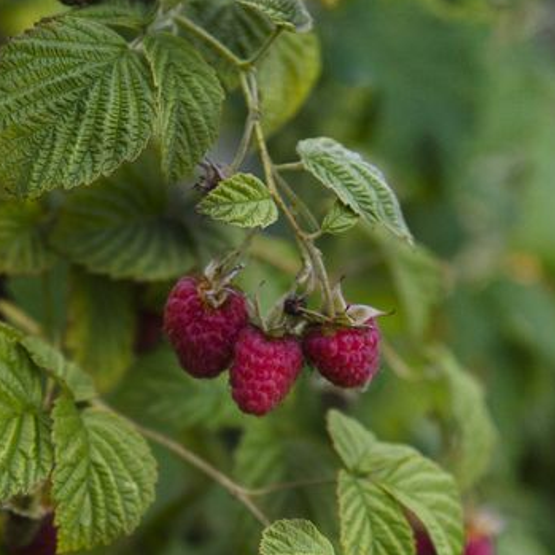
Q: Width of the raspberry @ column 204, row 325 please.
A: In reality, the raspberry @ column 204, row 325 is 1.9 cm wide.
Q: The raspberry cluster @ column 260, row 352 — real length?
A: The span of the raspberry cluster @ column 260, row 352 along its longest direction is 4.3 cm.
